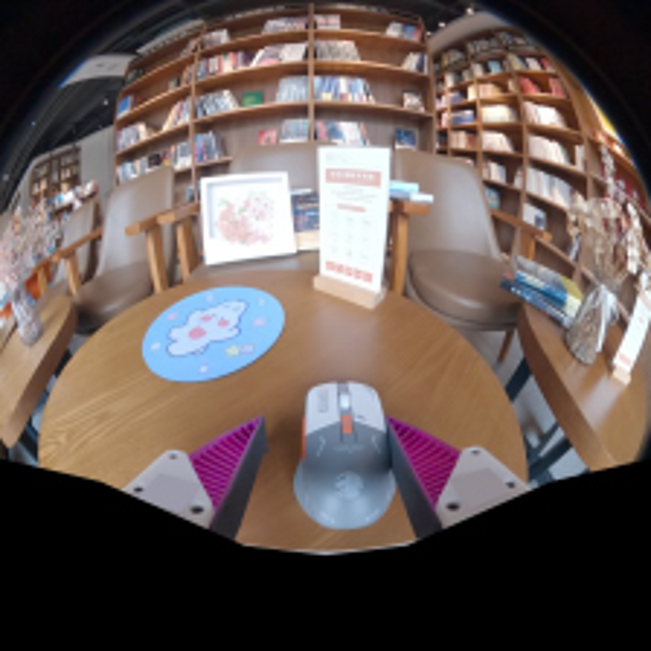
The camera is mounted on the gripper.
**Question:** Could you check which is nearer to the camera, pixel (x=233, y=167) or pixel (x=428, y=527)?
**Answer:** pixel (x=428, y=527)

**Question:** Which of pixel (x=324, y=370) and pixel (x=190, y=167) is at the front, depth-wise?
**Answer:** pixel (x=324, y=370)

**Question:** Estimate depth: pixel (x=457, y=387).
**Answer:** around 0.235 m

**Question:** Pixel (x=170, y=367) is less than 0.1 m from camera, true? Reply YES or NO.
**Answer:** NO

